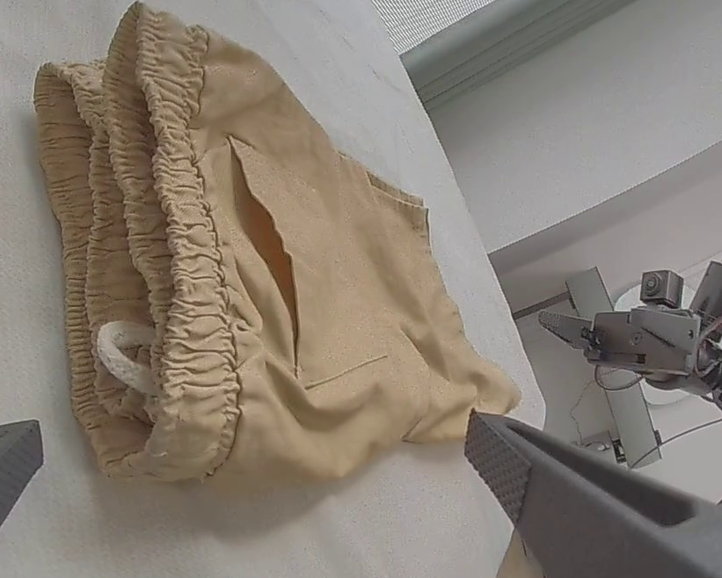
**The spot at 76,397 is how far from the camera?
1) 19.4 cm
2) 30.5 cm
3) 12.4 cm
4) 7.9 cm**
3)

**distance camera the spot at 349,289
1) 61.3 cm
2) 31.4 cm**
2)

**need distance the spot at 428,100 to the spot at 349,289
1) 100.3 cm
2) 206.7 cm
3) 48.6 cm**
2)

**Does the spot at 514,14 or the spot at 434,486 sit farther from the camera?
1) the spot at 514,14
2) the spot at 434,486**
1)

